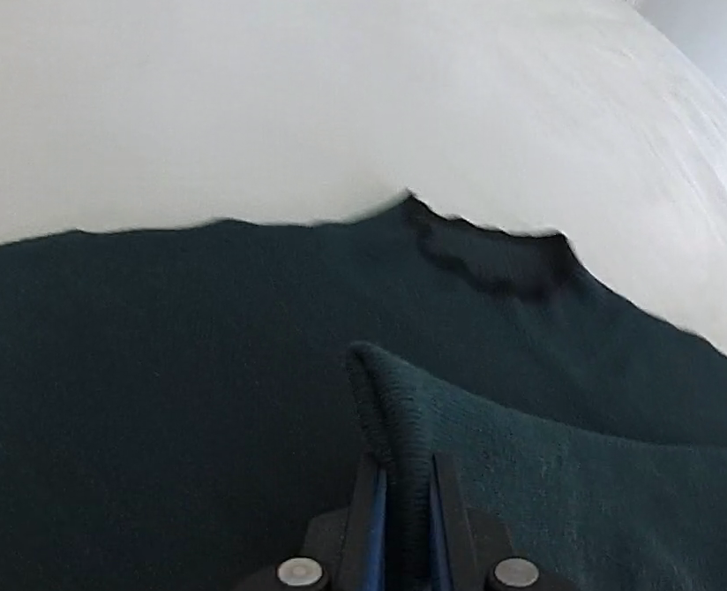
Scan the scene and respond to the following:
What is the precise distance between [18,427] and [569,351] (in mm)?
243

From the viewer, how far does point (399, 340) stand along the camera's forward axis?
0.228 metres

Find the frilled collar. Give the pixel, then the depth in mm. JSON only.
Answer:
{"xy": [489, 253], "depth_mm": 282}

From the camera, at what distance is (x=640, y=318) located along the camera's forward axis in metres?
0.288

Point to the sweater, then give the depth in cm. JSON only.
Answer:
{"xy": [48, 403], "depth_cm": 16.4}

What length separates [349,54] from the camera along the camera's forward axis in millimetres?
406

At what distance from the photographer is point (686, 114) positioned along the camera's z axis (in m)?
0.601

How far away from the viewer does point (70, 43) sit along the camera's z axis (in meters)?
0.327

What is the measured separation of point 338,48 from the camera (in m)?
0.409

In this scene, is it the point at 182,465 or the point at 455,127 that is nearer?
the point at 182,465

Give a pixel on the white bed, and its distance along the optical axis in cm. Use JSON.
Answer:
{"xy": [224, 102], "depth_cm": 32.1}

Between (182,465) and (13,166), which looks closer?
(182,465)

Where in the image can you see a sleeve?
[400,412]

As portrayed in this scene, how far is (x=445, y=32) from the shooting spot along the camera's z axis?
1.640 ft

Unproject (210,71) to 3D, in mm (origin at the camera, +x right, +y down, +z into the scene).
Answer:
(-106, -153, 341)

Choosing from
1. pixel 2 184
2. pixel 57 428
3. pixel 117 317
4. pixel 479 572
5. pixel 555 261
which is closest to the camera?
pixel 479 572

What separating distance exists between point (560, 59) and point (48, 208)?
549 mm

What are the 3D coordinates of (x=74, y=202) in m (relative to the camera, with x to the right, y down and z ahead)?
(-0.144, -0.047, 0.240)

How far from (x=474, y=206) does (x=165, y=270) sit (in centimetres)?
18.8

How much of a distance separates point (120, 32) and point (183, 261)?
25.4 cm

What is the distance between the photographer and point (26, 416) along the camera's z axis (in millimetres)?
159
